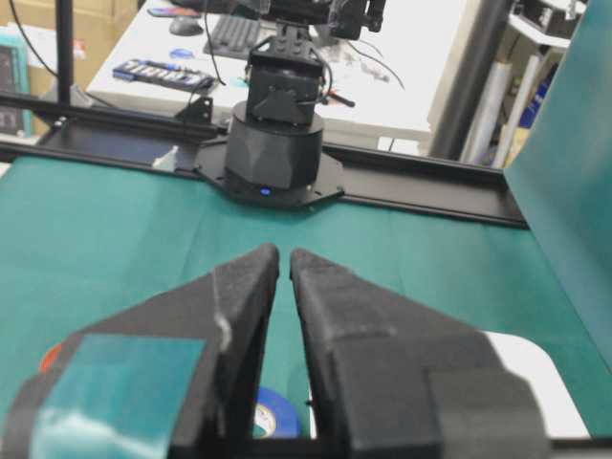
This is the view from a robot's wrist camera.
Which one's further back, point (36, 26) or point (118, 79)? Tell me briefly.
Point (36, 26) is further away.
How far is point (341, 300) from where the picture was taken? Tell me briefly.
Somewhere near 107 millimeters.
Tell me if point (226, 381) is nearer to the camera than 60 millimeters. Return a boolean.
false
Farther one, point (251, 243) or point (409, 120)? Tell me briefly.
Point (409, 120).
